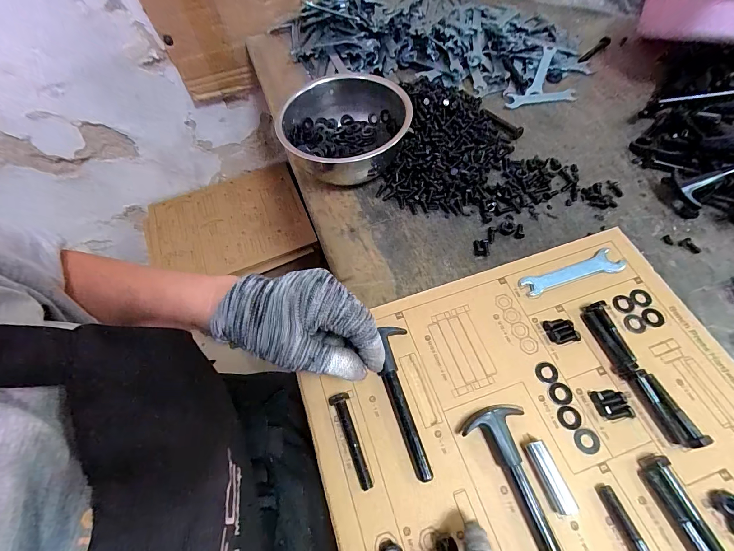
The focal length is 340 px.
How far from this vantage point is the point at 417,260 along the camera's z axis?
0.397 metres

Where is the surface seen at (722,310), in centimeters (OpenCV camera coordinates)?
(37.8, 3.7, 35.7)

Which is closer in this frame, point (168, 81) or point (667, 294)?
point (667, 294)

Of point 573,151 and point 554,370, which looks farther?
point 573,151

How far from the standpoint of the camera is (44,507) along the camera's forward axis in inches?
5.47

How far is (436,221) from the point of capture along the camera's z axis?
0.427m

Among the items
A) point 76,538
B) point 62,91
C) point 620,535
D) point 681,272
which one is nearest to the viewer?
point 76,538

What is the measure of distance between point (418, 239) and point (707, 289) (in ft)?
1.052

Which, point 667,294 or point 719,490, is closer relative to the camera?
point 719,490

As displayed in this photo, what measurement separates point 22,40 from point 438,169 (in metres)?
0.715

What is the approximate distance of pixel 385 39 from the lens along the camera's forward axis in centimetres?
59.9

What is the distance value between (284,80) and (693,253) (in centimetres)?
65.3

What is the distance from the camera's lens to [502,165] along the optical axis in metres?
0.469

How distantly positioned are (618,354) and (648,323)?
0.061 metres

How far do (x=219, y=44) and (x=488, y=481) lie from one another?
811mm

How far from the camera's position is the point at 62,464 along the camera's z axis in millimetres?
146

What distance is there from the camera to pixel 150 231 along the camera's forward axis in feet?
3.023

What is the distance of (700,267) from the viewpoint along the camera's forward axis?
1.258 feet

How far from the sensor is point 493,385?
1.005 feet

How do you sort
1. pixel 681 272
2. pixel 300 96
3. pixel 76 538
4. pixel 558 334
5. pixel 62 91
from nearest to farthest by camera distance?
pixel 76 538 < pixel 558 334 < pixel 681 272 < pixel 300 96 < pixel 62 91

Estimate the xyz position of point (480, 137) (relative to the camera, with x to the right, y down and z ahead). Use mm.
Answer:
(164, -199, 486)

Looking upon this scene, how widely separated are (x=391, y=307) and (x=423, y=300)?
1.32 inches

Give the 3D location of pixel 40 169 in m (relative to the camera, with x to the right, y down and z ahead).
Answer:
(-0.715, -0.233, 0.734)
